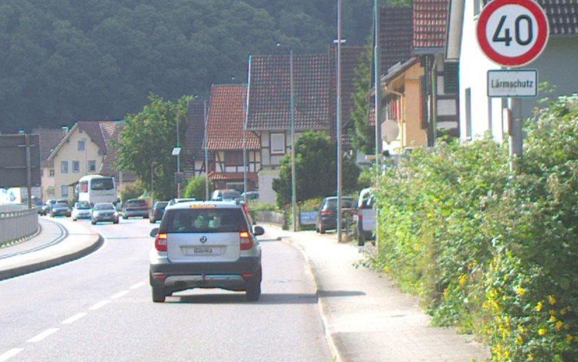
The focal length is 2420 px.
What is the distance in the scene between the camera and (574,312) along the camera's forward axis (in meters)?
19.2

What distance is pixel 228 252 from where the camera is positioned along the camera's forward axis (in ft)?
125

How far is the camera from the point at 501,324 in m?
23.7

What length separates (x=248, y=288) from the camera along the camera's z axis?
1524 inches
